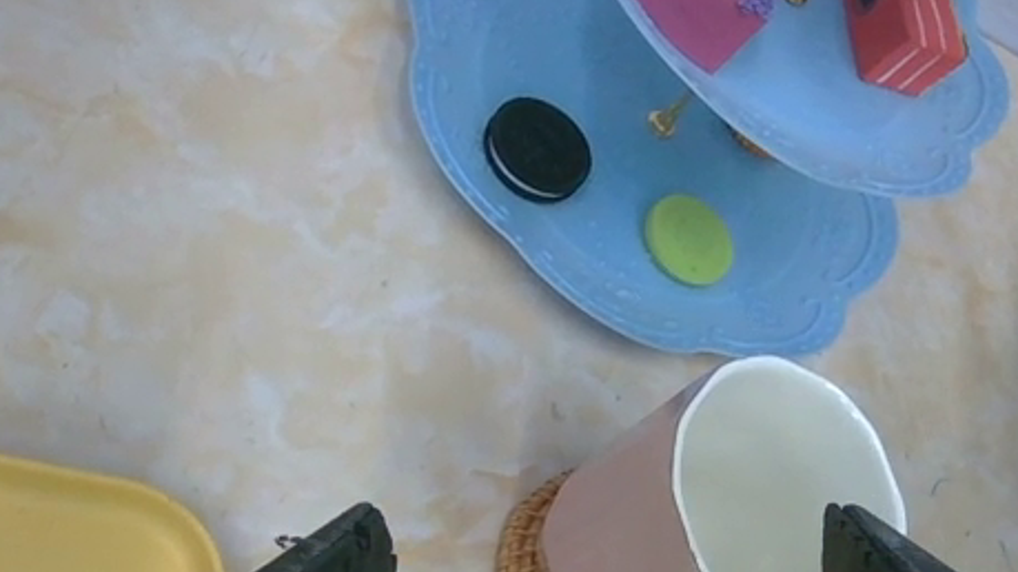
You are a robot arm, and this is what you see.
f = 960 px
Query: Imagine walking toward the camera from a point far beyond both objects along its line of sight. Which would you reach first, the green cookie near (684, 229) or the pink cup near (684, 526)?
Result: The green cookie
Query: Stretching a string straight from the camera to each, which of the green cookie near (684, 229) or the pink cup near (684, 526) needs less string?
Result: The pink cup
